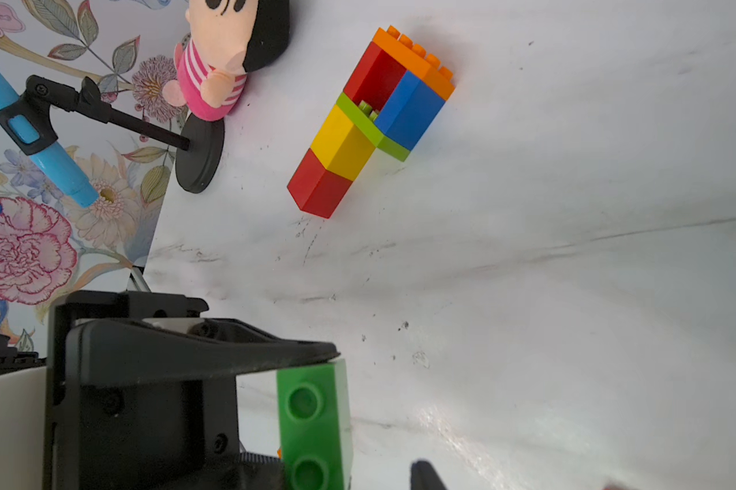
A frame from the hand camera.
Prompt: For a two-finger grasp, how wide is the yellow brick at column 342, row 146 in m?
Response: 0.042

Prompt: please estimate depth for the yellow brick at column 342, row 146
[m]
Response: 0.285

